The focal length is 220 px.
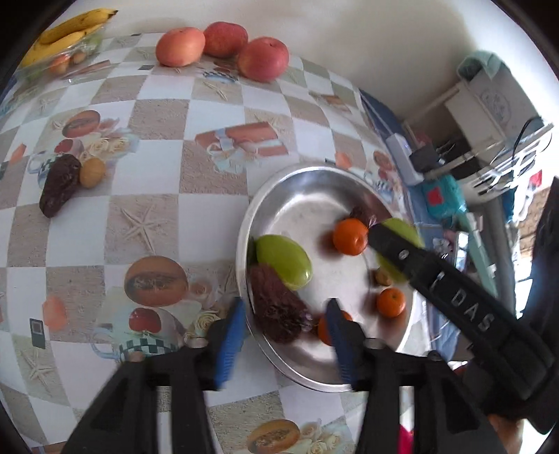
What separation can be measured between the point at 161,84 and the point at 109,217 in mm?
181

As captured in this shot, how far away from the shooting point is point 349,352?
0.073 meters

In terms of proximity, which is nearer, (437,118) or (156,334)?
(156,334)

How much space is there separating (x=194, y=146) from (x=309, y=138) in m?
0.148

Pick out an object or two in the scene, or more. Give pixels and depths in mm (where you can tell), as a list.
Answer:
- shiny steel bowl (303, 196): 226 mm
- wrinkled dark fruit (57, 190)

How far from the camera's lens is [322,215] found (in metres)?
0.238

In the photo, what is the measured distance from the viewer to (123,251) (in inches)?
5.38

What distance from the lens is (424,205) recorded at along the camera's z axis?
0.395 metres

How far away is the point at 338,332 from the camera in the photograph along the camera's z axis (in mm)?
87

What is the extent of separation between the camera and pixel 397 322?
22.9 cm

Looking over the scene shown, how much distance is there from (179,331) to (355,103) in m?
0.506

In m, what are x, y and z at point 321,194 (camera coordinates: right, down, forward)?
(0.044, -0.059, 0.239)

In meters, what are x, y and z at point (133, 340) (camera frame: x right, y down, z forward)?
(-0.114, 0.072, 0.123)

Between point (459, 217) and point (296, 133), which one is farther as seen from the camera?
point (459, 217)

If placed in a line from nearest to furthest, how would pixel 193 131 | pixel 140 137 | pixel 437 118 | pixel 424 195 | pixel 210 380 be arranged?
pixel 210 380 < pixel 140 137 < pixel 193 131 < pixel 424 195 < pixel 437 118

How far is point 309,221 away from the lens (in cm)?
22.8

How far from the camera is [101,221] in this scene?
13.1 centimetres

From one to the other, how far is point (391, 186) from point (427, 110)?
0.428m
